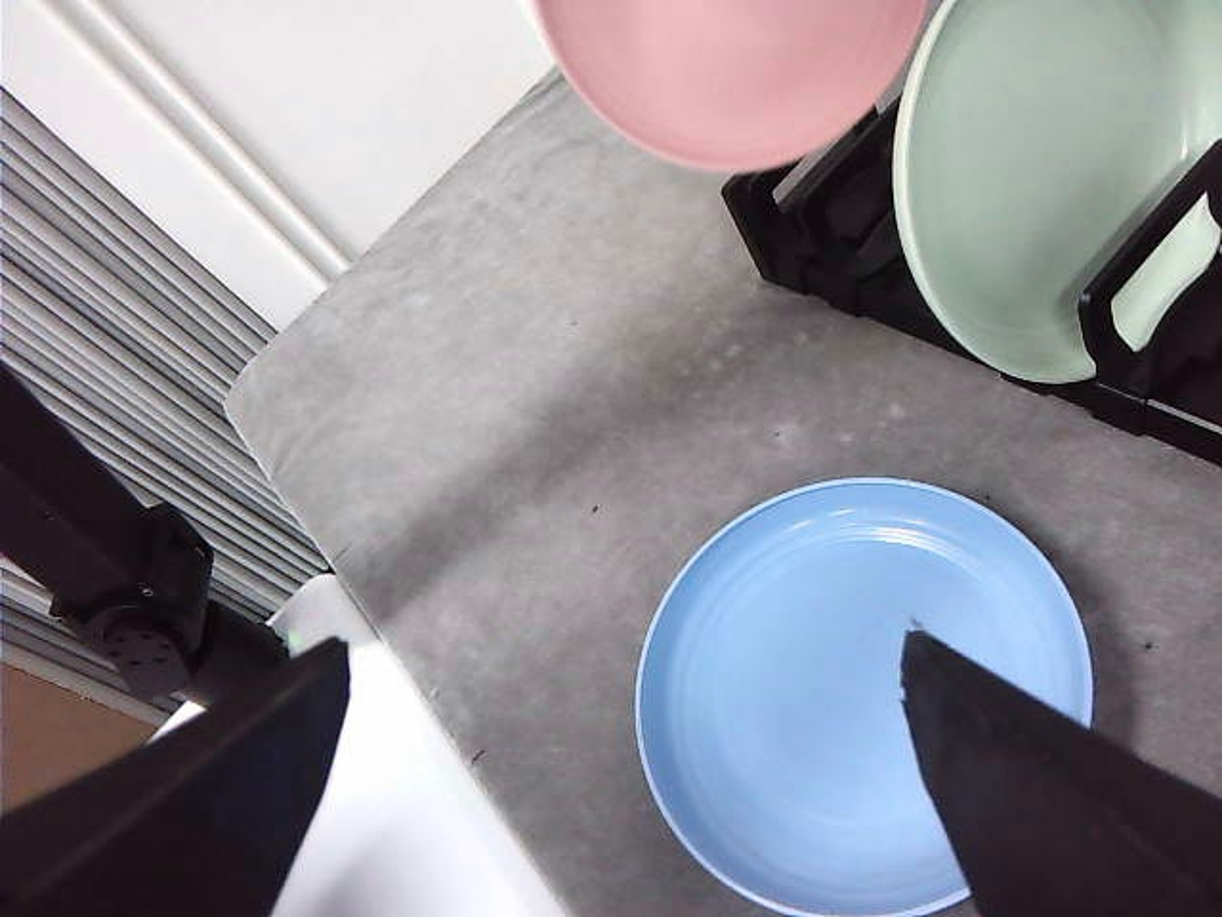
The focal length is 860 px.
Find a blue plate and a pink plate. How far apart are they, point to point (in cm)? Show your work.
Blue plate: at (860, 690), depth ≈ 38.9 cm
Pink plate: at (736, 65), depth ≈ 38.5 cm
Difference across the image ≈ 28.5 cm
Depth difference = 38.9 - 38.5 = 0.4 cm
Straight-line distance = √(difference across the image² + depth difference²) = √(28.5² + 0.4²) = 28.5 cm
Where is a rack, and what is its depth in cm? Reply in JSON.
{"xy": [821, 213], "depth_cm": 50.8}
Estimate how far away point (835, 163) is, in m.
0.504
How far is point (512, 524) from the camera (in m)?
0.566
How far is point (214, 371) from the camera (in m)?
1.530
